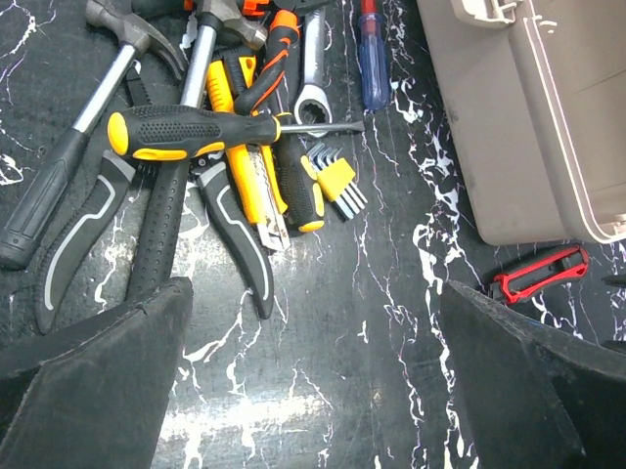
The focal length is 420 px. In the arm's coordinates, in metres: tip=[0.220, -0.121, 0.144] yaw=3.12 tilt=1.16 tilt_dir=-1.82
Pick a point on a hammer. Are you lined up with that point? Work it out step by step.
Hammer: at (13, 244)
Where the gripper would land if it went straight down: (215, 309)
Offset right in the picture ~ -0.109 m
Offset up in the picture ~ 0.028 m
Picture right, in the arm's axes = (cos(yaw), sin(yaw)) = (cos(3.12), sin(3.12)) = (-1.000, 0.022)
Picture up, in the arm's axes = (-sin(yaw), cos(yaw)) = (-0.022, -1.000)
Move = offset right * picture right + offset up * picture up = -0.109 * (-1.000, 0.022) + 0.028 * (-0.022, -1.000) = (0.108, -0.030) m
Target = tip + move = (0.220, -0.121) + (0.108, -0.030) = (0.328, -0.151) m
Length of the move = sqrt(0.108**2 + (-0.030)**2) = 0.112 m
Lined up (within 0.02 m)? 0.112 >= 0.02, so no
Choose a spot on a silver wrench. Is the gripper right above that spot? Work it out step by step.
Silver wrench: at (312, 102)
Where the gripper would land if it went straight down: (215, 309)
Offset right in the picture ~ 0.059 m
Offset up in the picture ~ 0.154 m
Picture right, in the arm's axes = (cos(yaw), sin(yaw)) = (cos(3.12), sin(3.12)) = (-1.000, 0.022)
Picture up, in the arm's axes = (-sin(yaw), cos(yaw)) = (-0.022, -1.000)
Move = offset right * picture right + offset up * picture up = 0.059 * (-1.000, 0.022) + 0.154 * (-0.022, -1.000) = (-0.062, -0.153) m
Target = tip + move = (0.220, -0.121) + (-0.062, -0.153) = (0.158, -0.274) m
Length of the move = sqrt((-0.062)**2 + (-0.153)**2) = 0.165 m
Lined up (within 0.02 m)? 0.165 >= 0.02, so no
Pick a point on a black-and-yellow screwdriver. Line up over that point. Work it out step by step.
Black-and-yellow screwdriver: at (154, 132)
Where the gripper would land if it went straight down: (215, 309)
Offset right in the picture ~ -0.052 m
Offset up in the picture ~ 0.083 m
Picture right, in the arm's axes = (cos(yaw), sin(yaw)) = (cos(3.12), sin(3.12)) = (-1.000, 0.022)
Picture up, in the arm's axes = (-sin(yaw), cos(yaw)) = (-0.022, -1.000)
Move = offset right * picture right + offset up * picture up = -0.052 * (-1.000, 0.022) + 0.083 * (-0.022, -1.000) = (0.050, -0.084) m
Target = tip + move = (0.220, -0.121) + (0.050, -0.084) = (0.270, -0.205) m
Length of the move = sqrt(0.050**2 + (-0.084)**2) = 0.098 m
Lined up before moving (within 0.02 m)? 0.098 >= 0.02, so no
